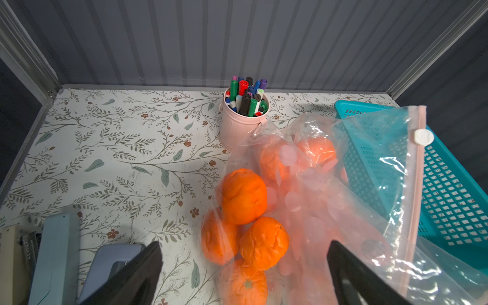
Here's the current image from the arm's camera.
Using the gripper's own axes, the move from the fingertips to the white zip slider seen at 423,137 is 175 mm right, 25 mm up and 92 mm forward.
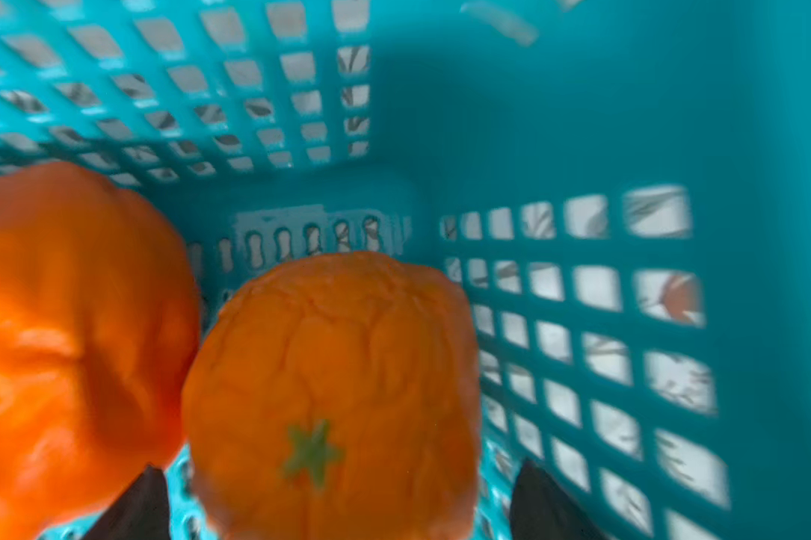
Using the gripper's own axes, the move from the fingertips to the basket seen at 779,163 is 44 mm right, 69 mm up and 14 mm back.
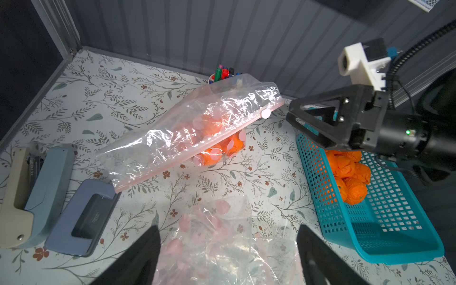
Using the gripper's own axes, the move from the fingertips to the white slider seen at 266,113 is 54 mm right, 19 mm up and 158 mm forward.
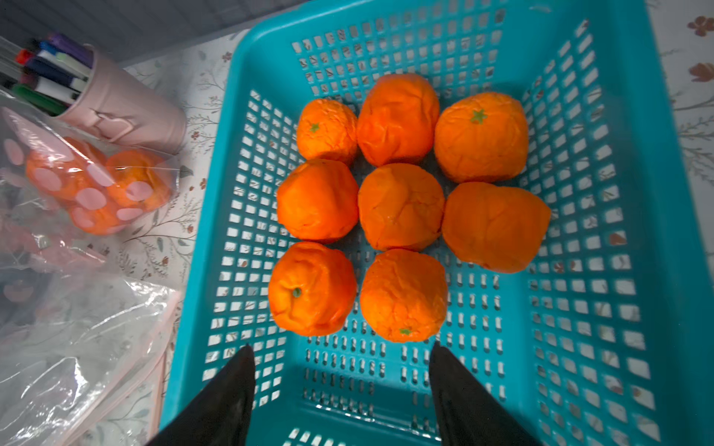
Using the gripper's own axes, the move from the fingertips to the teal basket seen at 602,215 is 132 mm right, 32 mm up and 55 mm forward.
